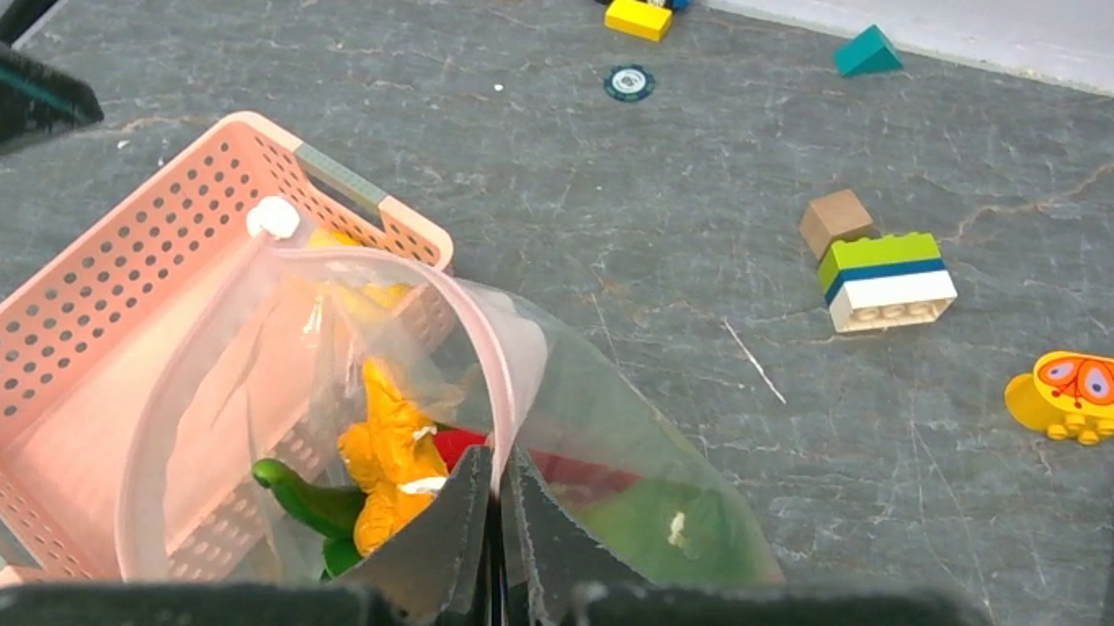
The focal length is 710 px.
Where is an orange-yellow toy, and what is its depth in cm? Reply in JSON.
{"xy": [1085, 396], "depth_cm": 39.0}
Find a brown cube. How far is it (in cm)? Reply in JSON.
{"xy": [835, 219], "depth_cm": 46.0}
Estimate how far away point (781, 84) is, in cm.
55.4
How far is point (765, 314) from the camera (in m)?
0.47
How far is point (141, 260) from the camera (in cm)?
48.3
